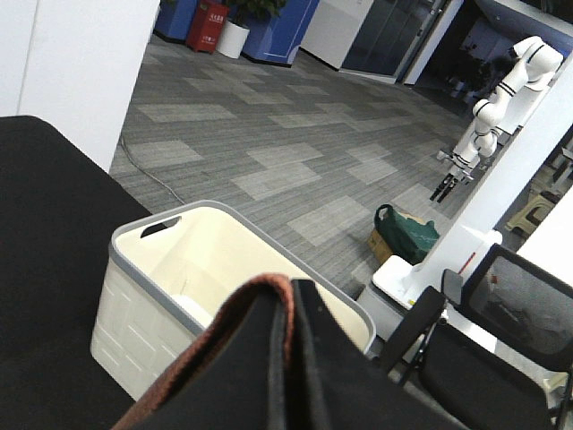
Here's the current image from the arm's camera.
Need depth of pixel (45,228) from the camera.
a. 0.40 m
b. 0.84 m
b.
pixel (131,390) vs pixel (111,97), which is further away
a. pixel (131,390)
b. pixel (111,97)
b.
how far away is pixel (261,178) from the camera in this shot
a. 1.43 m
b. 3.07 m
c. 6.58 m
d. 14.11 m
b.
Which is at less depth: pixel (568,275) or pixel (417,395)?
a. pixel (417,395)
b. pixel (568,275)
a.
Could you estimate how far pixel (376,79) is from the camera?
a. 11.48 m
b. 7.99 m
b.
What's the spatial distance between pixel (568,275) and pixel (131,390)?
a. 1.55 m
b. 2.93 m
b.
